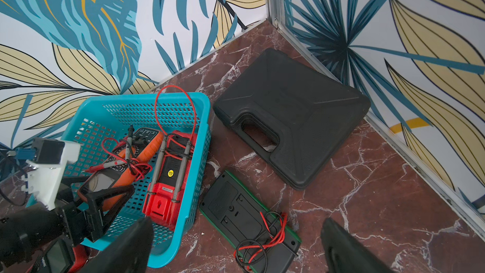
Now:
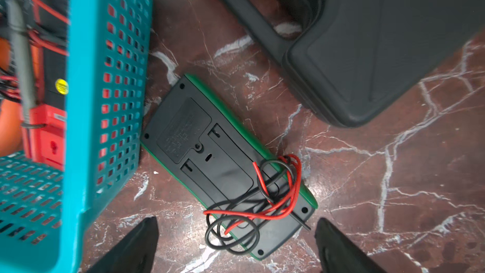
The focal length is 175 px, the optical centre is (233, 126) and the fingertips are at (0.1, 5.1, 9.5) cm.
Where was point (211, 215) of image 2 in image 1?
[239, 251]
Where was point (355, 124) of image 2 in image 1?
[302, 185]
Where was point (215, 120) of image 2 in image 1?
[239, 192]
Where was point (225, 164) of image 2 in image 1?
[245, 217]
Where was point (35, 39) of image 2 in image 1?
[167, 153]
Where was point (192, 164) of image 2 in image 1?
[227, 219]
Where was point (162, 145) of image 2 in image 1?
[211, 209]
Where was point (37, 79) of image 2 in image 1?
[160, 170]
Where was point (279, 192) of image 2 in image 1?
[276, 231]
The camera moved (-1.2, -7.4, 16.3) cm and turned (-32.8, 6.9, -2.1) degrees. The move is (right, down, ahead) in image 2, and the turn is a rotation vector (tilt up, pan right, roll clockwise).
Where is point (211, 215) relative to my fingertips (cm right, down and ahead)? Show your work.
Same point in image 1: (239, 251)
Lens distortion: small
Corrected for the turn = (239, 251) rotated by (32.8, -6.9, 2.1) degrees = (216, 134)
Disparity in y = 134 − 215 = -81 px
Pixels from centre = 134 − 126 = 8 px
Depth = (focal length × move down − pixels from centre × move ahead) ÷ disparity = (175 × (-7.4) − 8 × 16.3) ÷ (-81) = (-1295 − 130.4) ÷ (-81) = -1425.4 ÷ (-81) = 17.6 cm
Right of the camera ≈ -2.2 cm
Down from the camera ≈ 8.3 cm
From the fingertips = (right, down, depth) − fingertips = (-2.2, 8.3, 17.6) − (0.1, 5.1, 9.5) = (-2.3, 3.2, 8.1) cm
Between the fingers? no
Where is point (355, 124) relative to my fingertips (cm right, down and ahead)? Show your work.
Same point in image 1: (302, 185)
Lens distortion: small
Corrected for the turn = (302, 185) rotated by (32.8, -6.9, 2.1) degrees = (277, 83)
Disparity in x = 277 − 355 = -78 px
Pixels from centre = 277 − 233 = 44 px
Depth = (focal length × move right − pixels from centre × move ahead) ÷ disparity = (175 × (-1.2) − 44 × 16.3) ÷ (-78) = (-210 − 717.2) ÷ (-78) = -927.2 ÷ (-78) = 11.9 cm
Right of the camera = (x − centre x) × depth ÷ focal length = (355 − 233) × 11.9 ÷ 175 = 8.3 cm
Down from the camera = (y − centre y) × depth ÷ focal length = (124 − 126) × 11.9 ÷ 175 = -0.1 cm
From the fingertips = (right, down, depth) − fingertips = (8.3, -0.1, 11.9) − (0.1, 5.1, 9.5) = (8.2, -5.2, 2.4) cm
Between the fingers? no
